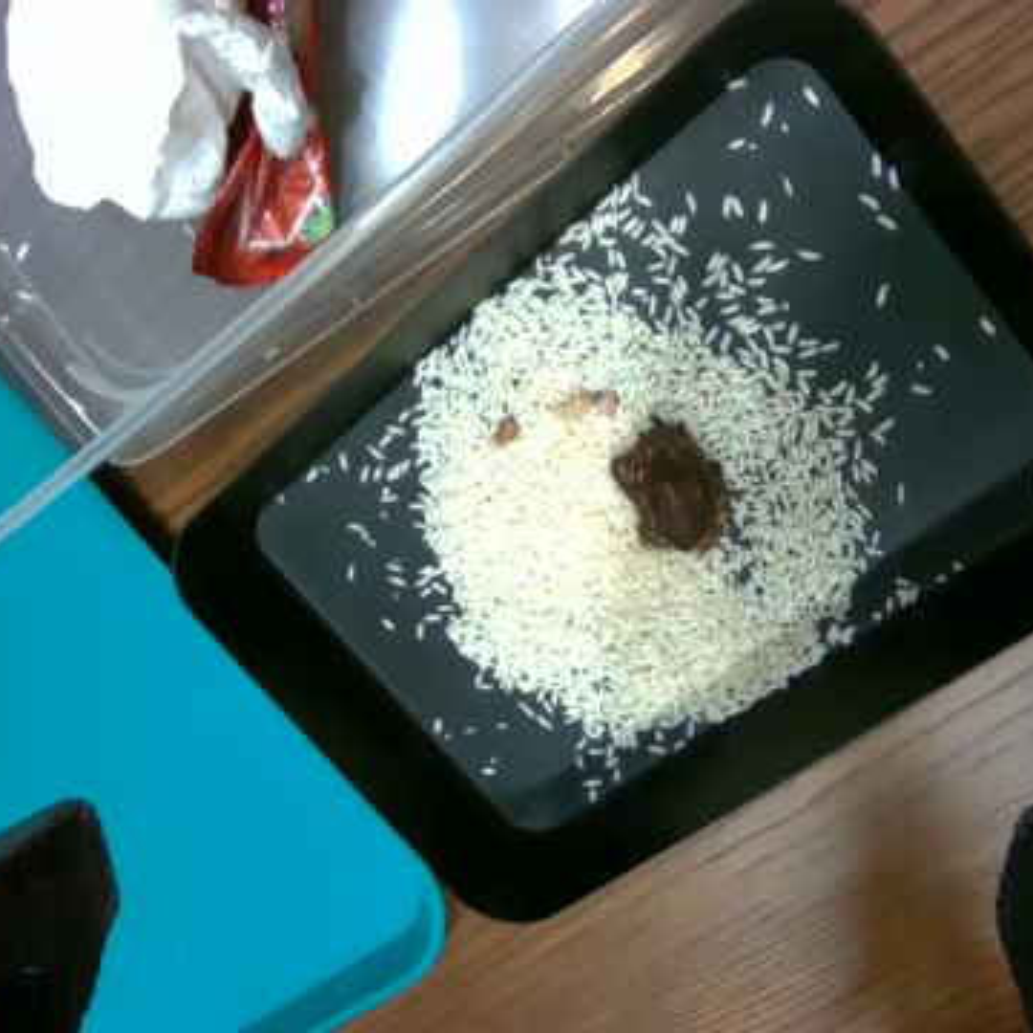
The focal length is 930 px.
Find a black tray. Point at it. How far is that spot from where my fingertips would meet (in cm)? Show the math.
Where the fingertips would meet: at (549, 855), depth ≈ 9.5 cm
Black tray: at (1014, 543), depth ≈ 30.0 cm
Ahead = object depth − fingertip depth = 30.0 − 9.5 = 20.5 cm
Right of the fingertips ≈ 15.0 cm
Down from the fingertips ≈ -2.5 cm
Total distance = √(ahead² + right² + down²) = √(20.5² + 15.0² + (-2.5)²) = 25.5 cm
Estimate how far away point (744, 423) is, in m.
0.303
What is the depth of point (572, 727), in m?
0.351
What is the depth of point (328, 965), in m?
0.411
